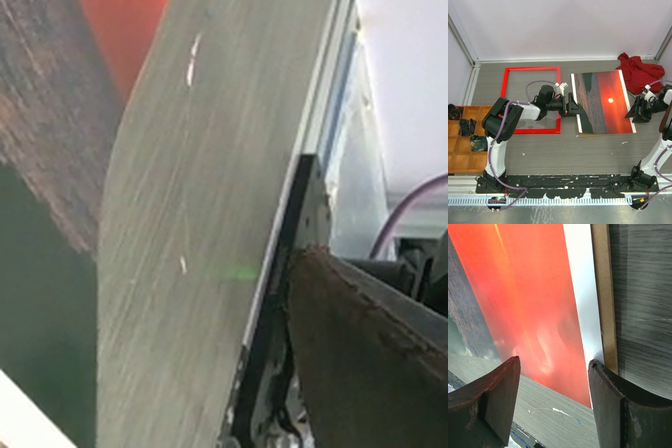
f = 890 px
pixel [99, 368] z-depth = 12.2 inches
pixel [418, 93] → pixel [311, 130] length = 8.9 inches
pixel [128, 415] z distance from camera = 13.3 inches
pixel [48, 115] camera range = 10.3 inches
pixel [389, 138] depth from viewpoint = 33.3 inches
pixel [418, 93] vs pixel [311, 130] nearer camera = Pixel [311, 130]
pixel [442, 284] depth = 18.9 inches
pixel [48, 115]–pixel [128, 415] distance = 5.1 inches
